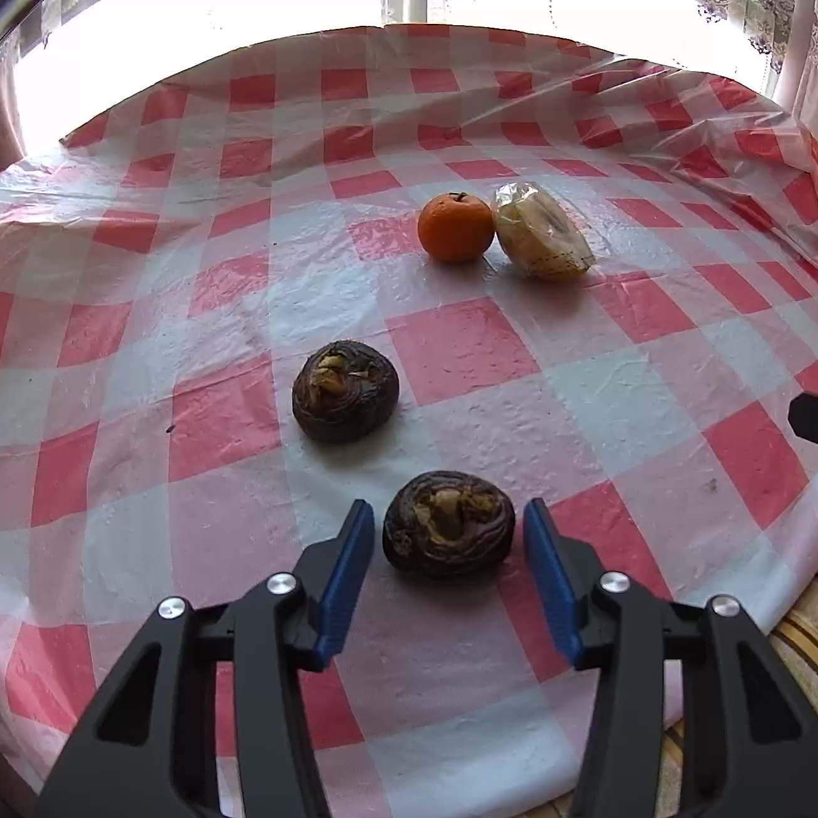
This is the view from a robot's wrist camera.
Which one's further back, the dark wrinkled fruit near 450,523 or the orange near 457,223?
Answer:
orange
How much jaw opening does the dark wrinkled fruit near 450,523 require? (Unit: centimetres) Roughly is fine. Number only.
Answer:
4
